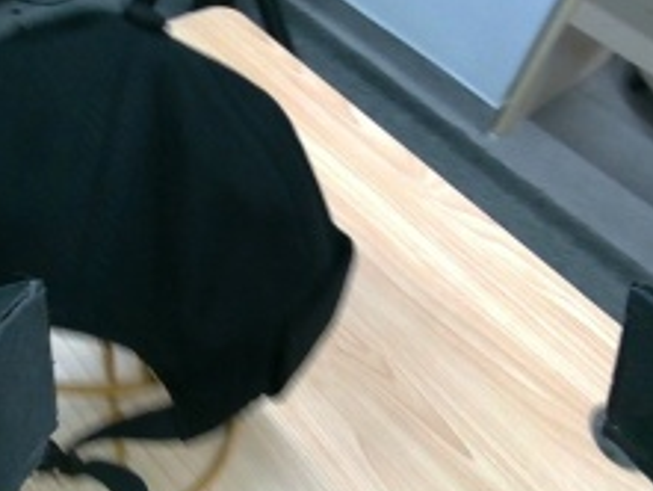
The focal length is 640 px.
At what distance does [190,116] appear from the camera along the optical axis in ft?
0.665

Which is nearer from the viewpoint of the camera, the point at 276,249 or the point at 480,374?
the point at 276,249

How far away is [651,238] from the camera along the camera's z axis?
1.531 meters

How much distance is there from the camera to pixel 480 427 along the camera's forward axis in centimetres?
43.9

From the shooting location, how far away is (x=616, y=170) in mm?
1665

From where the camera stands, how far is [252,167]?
213 millimetres

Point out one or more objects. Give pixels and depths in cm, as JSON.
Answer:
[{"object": "cap", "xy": [81, 208], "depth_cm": 19.1}]

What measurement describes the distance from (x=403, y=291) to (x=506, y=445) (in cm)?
13.2

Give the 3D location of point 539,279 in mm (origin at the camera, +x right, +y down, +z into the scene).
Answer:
(172, 28, 538)

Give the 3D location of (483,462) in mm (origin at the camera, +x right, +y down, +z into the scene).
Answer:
(101, 142, 423)

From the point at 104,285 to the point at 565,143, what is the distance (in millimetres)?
1665

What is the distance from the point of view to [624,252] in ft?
4.851

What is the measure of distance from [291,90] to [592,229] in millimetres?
1096

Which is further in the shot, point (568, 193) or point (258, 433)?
point (568, 193)

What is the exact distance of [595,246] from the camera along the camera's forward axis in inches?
58.42

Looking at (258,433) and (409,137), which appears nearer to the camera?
(258,433)

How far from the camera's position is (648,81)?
1846 mm

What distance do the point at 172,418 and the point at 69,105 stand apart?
112 mm
